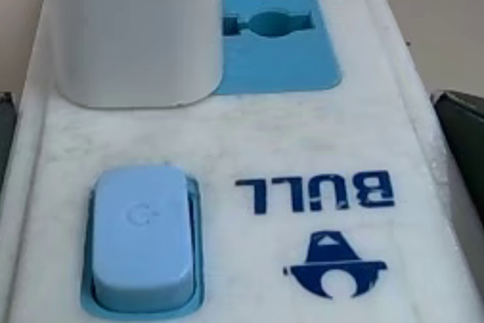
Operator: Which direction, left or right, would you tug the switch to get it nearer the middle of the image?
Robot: right
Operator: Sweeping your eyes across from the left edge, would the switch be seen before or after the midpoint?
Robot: before
